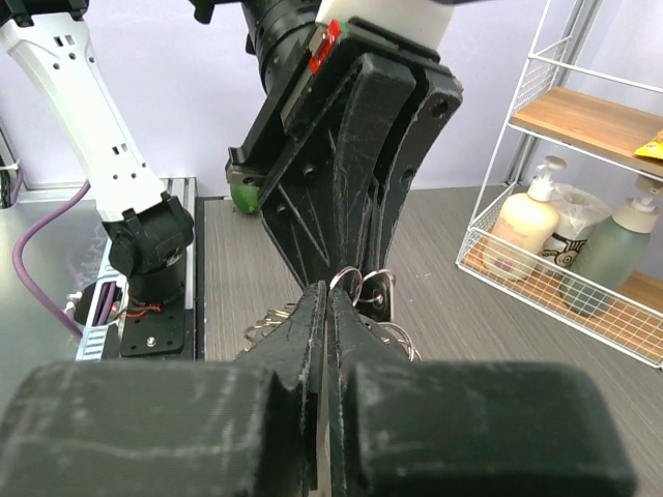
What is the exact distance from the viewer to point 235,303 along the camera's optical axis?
1.791 feet

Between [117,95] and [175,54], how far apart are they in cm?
12.0

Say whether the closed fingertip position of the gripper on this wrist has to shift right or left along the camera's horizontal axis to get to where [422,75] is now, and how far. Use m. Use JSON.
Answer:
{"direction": "right", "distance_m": 0.038}

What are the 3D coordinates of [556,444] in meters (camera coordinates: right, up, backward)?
(0.017, -0.015, -0.031)

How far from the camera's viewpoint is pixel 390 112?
0.15 m

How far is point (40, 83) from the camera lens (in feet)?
1.23

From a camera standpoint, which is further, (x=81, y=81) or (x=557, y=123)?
(x=557, y=123)

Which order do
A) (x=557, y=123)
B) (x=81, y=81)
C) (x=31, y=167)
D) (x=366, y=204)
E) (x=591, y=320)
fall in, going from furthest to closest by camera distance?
(x=31, y=167)
(x=591, y=320)
(x=557, y=123)
(x=81, y=81)
(x=366, y=204)

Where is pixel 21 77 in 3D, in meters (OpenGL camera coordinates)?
(-0.468, 0.257, -0.603)

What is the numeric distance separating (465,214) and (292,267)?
63.3 centimetres

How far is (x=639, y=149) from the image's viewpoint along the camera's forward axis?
16.90 inches

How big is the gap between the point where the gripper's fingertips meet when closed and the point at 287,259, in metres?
0.06

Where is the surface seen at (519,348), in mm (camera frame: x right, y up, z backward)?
(244, -132, -529)

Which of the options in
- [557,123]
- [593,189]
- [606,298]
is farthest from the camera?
[593,189]

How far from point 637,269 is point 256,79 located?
0.72m

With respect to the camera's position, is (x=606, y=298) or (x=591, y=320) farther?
(x=591, y=320)

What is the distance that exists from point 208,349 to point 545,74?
1.943ft

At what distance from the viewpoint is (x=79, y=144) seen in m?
0.40

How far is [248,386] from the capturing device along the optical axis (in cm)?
4.0

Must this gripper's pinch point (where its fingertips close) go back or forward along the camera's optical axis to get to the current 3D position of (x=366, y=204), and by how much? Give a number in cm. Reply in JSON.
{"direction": "forward", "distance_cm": 2.4}

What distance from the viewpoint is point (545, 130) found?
47.4 cm

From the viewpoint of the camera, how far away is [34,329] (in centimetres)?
48.3

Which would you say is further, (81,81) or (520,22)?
(520,22)

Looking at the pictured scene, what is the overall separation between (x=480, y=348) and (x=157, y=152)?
0.63m

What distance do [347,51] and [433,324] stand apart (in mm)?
462

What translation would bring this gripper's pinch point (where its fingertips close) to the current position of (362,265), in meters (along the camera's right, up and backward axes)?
(0.016, 0.010, -0.031)

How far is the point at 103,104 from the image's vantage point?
40.0 centimetres
